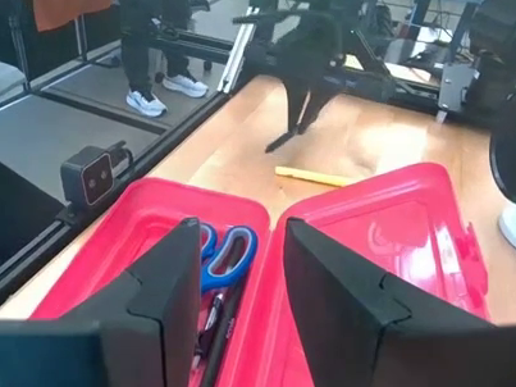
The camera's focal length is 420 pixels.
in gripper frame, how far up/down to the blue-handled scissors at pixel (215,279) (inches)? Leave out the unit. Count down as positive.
5.3
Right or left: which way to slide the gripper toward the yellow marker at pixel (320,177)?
right
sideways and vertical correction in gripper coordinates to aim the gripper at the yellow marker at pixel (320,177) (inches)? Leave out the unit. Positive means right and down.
(5.0, 4.4)
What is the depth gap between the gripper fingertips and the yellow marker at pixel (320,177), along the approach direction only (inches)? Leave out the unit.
14.0
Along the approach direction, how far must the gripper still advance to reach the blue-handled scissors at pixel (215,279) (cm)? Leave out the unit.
18.4
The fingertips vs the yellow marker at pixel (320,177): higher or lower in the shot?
lower
